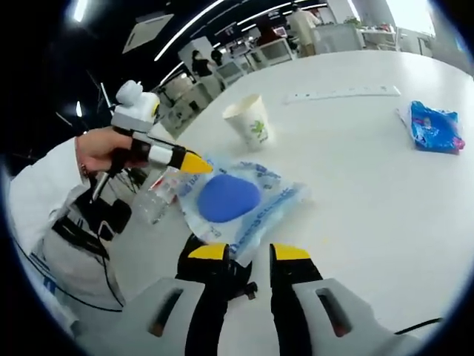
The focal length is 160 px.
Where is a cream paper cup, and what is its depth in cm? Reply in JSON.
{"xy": [247, 118], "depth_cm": 22.3}
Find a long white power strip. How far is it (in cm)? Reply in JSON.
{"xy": [315, 96], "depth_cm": 31.0}
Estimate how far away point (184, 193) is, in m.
0.267
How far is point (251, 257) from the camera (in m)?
0.115
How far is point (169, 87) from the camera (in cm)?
433.0
